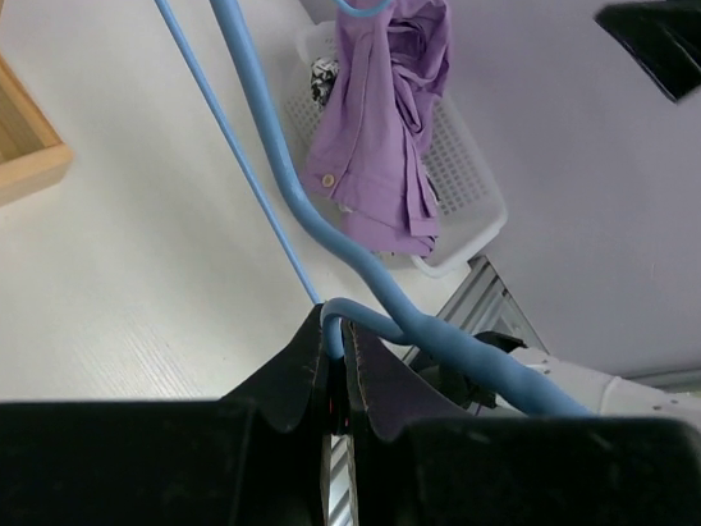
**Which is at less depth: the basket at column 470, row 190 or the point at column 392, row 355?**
Looking at the basket at column 470, row 190 and the point at column 392, row 355, what sits nearer the lens is the point at column 392, row 355.

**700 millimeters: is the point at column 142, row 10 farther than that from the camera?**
No.

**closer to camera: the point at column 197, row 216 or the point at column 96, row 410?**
Between the point at column 197, row 216 and the point at column 96, row 410, the lens is nearest to the point at column 96, row 410.

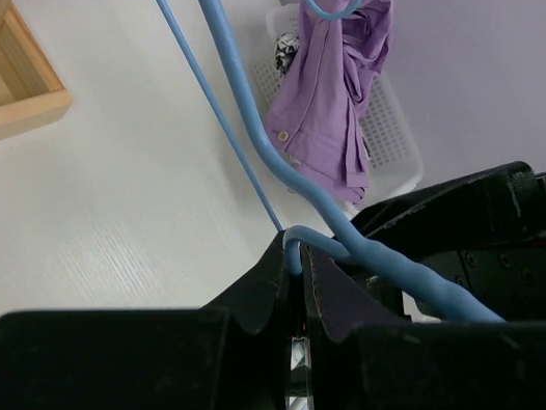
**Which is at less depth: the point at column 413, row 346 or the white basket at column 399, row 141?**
Looking at the point at column 413, row 346 and the white basket at column 399, row 141, what sits nearer the lens is the point at column 413, row 346.

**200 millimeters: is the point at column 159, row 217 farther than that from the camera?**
Yes.

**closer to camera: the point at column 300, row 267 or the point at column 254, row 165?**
Between the point at column 300, row 267 and the point at column 254, row 165, the lens is nearest to the point at column 300, row 267.

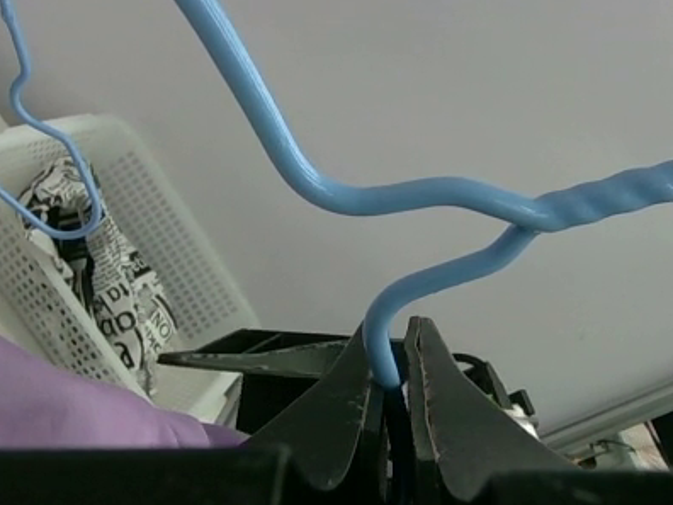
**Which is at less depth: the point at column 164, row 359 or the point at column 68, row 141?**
Looking at the point at column 164, row 359 and the point at column 68, row 141, what sits nearer the lens is the point at column 164, row 359.

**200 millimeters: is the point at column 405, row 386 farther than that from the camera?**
No.

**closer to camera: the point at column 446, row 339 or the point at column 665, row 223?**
Between the point at column 446, row 339 and the point at column 665, row 223, the lens is nearest to the point at column 665, row 223.

